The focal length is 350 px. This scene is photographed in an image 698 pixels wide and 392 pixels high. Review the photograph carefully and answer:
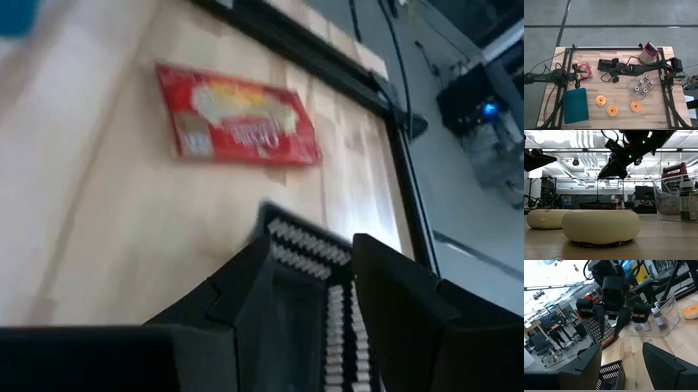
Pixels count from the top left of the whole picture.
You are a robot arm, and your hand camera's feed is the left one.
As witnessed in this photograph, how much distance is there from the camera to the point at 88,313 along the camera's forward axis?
0.209m

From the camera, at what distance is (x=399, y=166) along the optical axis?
48.2 cm

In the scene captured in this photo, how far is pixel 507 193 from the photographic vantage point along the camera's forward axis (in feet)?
10.283

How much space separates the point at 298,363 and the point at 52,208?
0.197m

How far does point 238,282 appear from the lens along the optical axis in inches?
2.90

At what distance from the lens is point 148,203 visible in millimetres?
262

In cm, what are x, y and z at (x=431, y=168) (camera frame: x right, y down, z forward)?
(123.0, -19.5, 251.3)

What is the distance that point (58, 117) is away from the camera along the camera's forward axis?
0.257 metres

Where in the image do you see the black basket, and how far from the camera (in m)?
(299, 250), 0.275 m

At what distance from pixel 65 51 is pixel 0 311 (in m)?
0.198

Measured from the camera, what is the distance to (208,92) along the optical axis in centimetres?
32.8

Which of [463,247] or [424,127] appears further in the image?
[463,247]

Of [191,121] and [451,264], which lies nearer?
[191,121]

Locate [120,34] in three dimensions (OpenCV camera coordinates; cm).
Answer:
(-12.6, -14.6, 32.7)

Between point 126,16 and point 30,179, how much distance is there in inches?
7.73

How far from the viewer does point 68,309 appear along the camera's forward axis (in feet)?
0.673

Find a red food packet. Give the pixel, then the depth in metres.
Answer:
(236, 128), 0.325 metres

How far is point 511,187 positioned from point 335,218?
11.490ft
